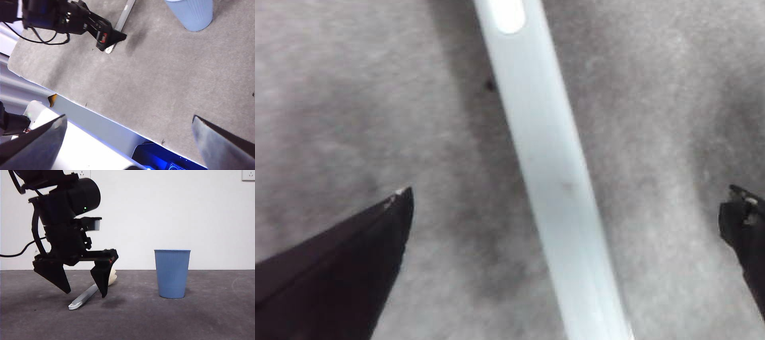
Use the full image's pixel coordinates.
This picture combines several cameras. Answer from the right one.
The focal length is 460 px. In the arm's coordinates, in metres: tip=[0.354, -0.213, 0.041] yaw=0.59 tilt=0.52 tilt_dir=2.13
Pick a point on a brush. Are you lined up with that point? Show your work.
Brush: pixel (532, 120)
Spot straight below the gripper: (572, 214)
Gap right in the picture ≈ -0.012 m
Gap up in the picture ≈ 0.030 m
Picture right, in the arm's axes = (cos(yaw), sin(yaw)) = (cos(0.59), sin(0.59)) = (0.831, 0.556)
Picture up, in the arm's axes = (-sin(yaw), cos(yaw)) = (-0.556, 0.831)
Move = gap right × picture right + gap up × picture up = -0.012 × (0.831, 0.556) + 0.030 × (-0.556, 0.831) = (-0.027, 0.018) m
Goal = tip + move = (0.354, -0.213) + (-0.027, 0.018) = (0.327, -0.195) m
Length of the move = √((-0.027)² + 0.018²) = 0.032 m
Lined up (within 0.02 m)? 0.032 ≥ 0.02, so no
